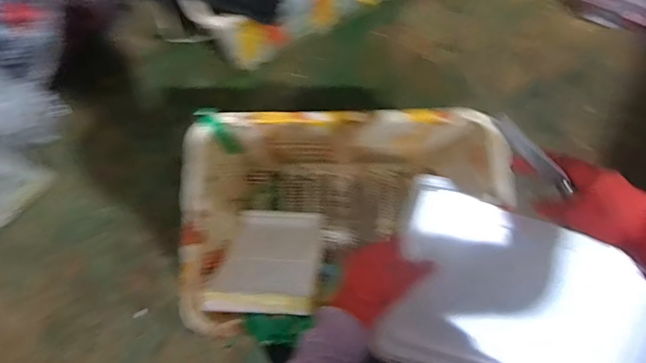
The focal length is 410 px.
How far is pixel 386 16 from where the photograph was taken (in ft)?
4.345

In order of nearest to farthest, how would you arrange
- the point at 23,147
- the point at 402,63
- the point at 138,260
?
the point at 23,147
the point at 138,260
the point at 402,63

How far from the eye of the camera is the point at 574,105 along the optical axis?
4.381ft

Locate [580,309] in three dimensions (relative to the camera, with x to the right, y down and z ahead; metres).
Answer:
(0.375, 0.186, 0.592)

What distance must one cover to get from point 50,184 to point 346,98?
0.883 meters

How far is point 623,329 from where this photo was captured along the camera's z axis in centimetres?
55.6

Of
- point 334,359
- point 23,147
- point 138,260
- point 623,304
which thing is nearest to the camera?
point 334,359

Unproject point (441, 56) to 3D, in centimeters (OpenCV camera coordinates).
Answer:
(39.2, -41.2, 134.3)

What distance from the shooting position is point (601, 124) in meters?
1.324

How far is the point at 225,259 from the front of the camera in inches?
36.66

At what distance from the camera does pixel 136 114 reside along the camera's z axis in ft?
4.056

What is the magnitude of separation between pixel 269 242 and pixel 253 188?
0.820ft

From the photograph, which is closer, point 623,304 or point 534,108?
point 623,304

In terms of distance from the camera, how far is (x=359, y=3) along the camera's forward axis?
1262 mm

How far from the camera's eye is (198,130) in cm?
86.9

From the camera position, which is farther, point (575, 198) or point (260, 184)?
point (260, 184)

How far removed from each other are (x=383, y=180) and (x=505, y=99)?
1.720 feet

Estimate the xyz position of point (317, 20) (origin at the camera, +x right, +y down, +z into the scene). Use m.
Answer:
(-0.017, -0.508, 1.279)

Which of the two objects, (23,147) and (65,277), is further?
(65,277)

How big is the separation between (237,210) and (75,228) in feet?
1.588

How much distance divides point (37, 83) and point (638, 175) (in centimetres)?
186.3

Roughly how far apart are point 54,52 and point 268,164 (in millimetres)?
644

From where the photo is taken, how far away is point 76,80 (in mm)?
1137
